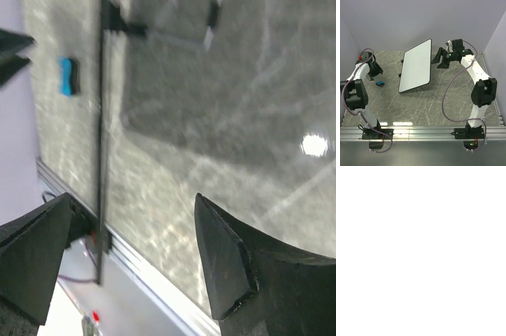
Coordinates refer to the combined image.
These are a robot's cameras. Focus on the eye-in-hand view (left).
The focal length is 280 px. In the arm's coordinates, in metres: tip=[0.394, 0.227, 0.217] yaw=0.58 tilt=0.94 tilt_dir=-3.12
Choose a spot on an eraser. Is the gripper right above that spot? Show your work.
Eraser: at (67, 76)
Where the gripper would land: (292, 128)
Offset right in the image ≈ -0.401 m
Offset up in the image ≈ 0.017 m
Image right, in the arm's axes = (cos(yaw), sin(yaw)) = (cos(0.58), sin(0.58)) = (0.836, 0.548)
Image up, in the arm's axes = (-sin(yaw), cos(yaw)) = (-0.548, 0.836)
Move = offset right × image right + offset up × image up = -0.401 × (0.836, 0.548) + 0.017 × (-0.548, 0.836) = (-0.345, -0.206) m
New position = tip + move = (0.394, 0.227) + (-0.345, -0.206) = (0.049, 0.021) m
Distance to move = √((-0.345)² + (-0.206)²) = 0.402 m
Lined up (within 0.02 m)? 0.402 ≥ 0.02, so no
